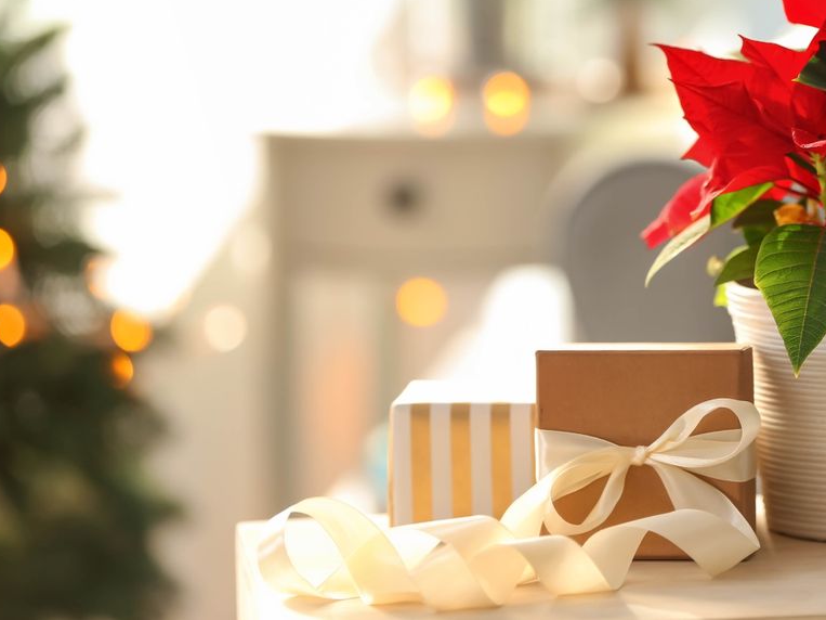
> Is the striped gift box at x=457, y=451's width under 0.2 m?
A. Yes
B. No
A.
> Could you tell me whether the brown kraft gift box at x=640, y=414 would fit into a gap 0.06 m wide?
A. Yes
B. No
B.
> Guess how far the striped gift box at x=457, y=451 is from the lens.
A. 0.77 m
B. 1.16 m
B.
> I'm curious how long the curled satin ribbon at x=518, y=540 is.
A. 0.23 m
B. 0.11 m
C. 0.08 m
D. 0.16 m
A.
